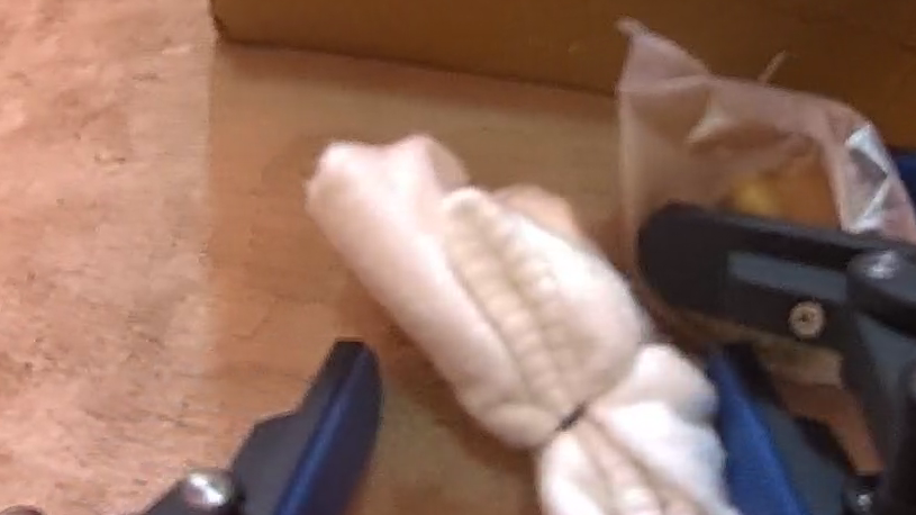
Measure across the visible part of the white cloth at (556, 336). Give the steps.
Real size: about 3.2 cm
Opposite edges: (463, 405), (627, 286)
Size in pixels = sqrt((627 - 463)^2 + (405 - 286)^2) = 203 px
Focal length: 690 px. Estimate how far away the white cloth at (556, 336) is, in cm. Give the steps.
Depth = focal length * real size / size in pixels = 690 * 3.2 / 203 = 10.9 cm
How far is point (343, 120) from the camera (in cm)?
15.9
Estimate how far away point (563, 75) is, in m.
0.174
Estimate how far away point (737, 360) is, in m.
0.107
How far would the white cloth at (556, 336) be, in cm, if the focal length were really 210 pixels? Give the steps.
Depth = focal length * real size / size in pixels = 210 * 3.2 / 203 = 3.3 cm
